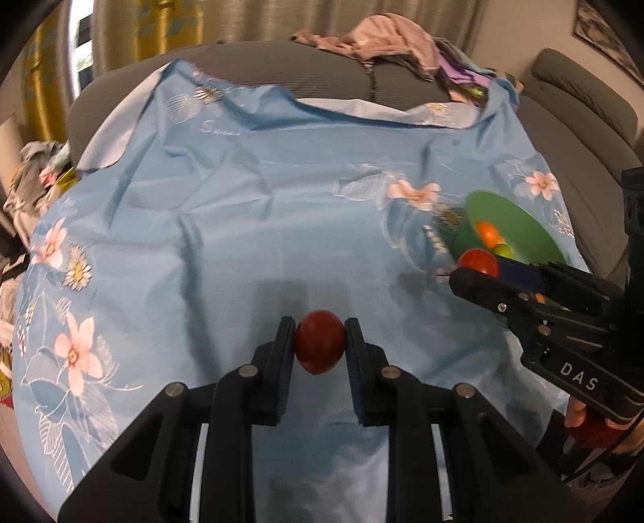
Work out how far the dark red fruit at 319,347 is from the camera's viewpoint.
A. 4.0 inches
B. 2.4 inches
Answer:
A
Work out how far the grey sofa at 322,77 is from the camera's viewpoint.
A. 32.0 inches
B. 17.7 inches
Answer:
B
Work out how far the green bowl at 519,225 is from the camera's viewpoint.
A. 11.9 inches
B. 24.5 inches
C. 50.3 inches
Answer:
A
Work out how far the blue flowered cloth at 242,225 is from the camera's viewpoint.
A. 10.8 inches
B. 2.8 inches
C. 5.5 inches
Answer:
A
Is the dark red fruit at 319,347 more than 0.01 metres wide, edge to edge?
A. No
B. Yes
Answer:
B
